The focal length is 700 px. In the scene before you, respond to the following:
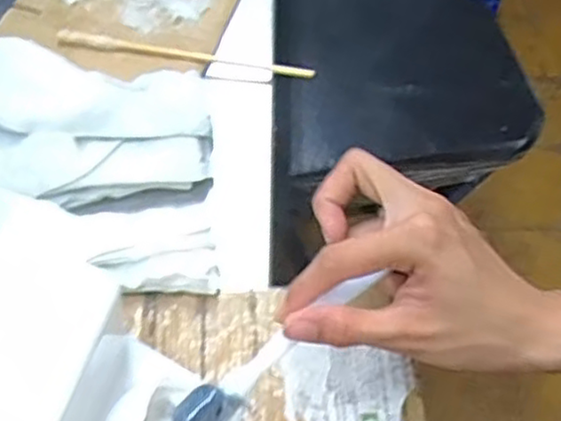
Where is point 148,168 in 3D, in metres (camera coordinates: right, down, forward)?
(-0.086, -0.027, 0.455)

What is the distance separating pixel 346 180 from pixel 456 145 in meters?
0.458

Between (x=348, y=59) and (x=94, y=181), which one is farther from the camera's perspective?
(x=348, y=59)

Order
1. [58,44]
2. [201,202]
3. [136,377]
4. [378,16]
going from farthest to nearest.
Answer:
1. [378,16]
2. [58,44]
3. [201,202]
4. [136,377]

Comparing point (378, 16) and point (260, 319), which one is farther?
point (378, 16)

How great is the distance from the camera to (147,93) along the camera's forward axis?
46.5 cm

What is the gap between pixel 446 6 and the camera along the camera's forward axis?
0.883 m

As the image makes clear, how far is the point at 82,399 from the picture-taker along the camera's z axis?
0.335 meters

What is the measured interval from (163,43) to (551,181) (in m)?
1.149

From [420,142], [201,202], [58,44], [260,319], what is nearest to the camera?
[260,319]

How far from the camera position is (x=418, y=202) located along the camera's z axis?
34.8 cm

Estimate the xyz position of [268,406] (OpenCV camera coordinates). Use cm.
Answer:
(-0.7, 10.7, 38.5)

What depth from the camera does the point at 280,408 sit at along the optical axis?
1.262 feet

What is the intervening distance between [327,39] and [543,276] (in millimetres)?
742

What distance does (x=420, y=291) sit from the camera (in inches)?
13.05

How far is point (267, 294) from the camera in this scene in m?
0.419

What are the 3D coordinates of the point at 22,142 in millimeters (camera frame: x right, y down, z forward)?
(-164, -43, 443)

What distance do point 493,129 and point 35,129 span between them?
53.3 cm

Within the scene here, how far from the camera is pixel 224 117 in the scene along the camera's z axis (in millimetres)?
498

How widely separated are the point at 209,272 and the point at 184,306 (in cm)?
2.6

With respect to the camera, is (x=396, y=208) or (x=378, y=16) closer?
(x=396, y=208)

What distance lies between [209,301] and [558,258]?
3.637ft

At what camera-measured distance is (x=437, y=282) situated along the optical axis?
32.5 centimetres
